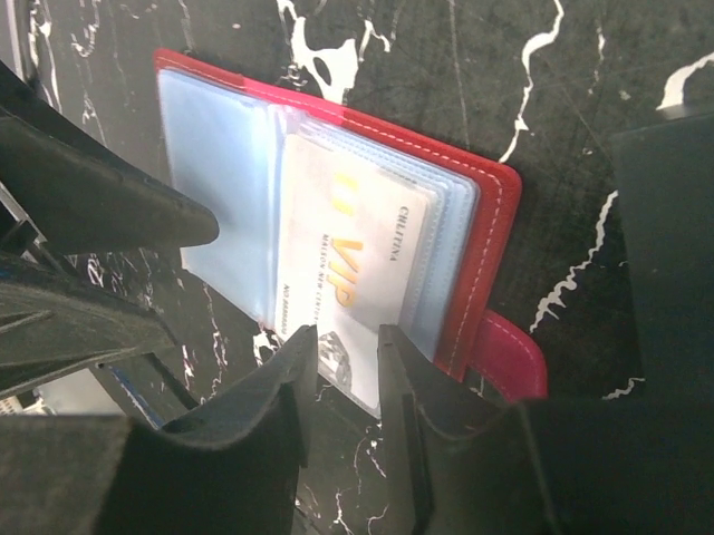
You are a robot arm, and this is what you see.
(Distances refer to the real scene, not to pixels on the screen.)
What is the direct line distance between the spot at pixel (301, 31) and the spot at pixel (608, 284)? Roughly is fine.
11 centimetres
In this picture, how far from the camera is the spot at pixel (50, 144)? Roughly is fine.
16 centimetres
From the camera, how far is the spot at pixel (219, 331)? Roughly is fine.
26 centimetres
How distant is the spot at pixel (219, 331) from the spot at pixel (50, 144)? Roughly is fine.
13 centimetres
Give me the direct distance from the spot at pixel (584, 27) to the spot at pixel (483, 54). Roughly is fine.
2 centimetres
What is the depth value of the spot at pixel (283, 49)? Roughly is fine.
15 centimetres
